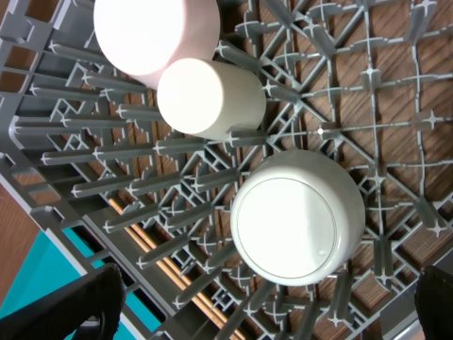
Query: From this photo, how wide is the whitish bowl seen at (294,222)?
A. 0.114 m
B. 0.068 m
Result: A. 0.114 m
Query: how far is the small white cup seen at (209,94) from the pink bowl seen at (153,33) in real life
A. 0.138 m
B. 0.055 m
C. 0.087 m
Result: C. 0.087 m
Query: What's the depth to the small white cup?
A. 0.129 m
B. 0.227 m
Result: B. 0.227 m
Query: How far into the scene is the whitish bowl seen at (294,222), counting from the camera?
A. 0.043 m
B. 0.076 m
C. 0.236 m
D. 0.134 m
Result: C. 0.236 m
